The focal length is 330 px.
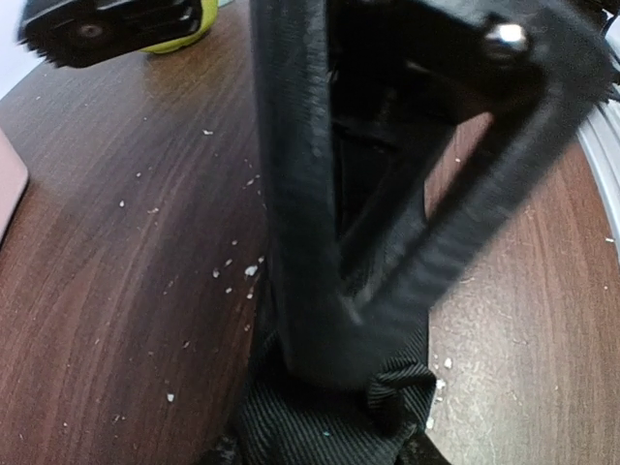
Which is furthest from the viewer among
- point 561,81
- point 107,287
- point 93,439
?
point 107,287

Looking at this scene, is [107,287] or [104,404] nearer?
[104,404]

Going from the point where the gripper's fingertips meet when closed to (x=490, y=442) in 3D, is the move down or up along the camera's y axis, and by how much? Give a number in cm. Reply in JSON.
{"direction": "down", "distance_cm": 1.9}

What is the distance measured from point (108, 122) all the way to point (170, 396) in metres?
0.208

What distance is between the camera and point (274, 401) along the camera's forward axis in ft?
0.330

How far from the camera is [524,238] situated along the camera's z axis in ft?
0.441

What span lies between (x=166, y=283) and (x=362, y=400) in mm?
94

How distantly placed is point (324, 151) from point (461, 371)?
102 mm

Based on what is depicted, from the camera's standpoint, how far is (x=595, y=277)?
0.396 ft

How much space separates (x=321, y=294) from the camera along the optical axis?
0.049 metres

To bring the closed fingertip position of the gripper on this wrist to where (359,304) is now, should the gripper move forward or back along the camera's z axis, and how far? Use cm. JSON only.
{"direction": "back", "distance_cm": 4.2}

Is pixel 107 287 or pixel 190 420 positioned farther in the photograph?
pixel 107 287

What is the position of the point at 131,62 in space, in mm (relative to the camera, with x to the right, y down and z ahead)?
(-194, -186, 264)

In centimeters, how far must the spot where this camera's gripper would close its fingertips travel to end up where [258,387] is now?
2.4

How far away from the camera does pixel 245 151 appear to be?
0.172m

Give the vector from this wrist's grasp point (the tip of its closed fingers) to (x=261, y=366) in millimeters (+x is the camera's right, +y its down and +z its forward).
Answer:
(-21, -9, 15)

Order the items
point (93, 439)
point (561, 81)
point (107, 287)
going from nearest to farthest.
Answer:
1. point (561, 81)
2. point (93, 439)
3. point (107, 287)

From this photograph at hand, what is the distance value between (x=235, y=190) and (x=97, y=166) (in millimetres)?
110

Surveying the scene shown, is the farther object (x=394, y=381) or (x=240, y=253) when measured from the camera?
(x=240, y=253)

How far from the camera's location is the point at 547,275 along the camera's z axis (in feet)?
0.406

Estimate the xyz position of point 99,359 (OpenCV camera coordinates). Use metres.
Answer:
(-0.095, 0.051, 0.113)

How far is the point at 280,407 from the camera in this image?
0.326ft

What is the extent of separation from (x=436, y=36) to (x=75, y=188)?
0.713ft

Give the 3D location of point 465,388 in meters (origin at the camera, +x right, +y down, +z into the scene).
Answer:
(0.054, 0.054, 0.103)

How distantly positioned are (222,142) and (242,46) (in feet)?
0.458

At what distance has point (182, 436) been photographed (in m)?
0.098

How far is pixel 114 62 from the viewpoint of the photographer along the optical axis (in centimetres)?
27.2
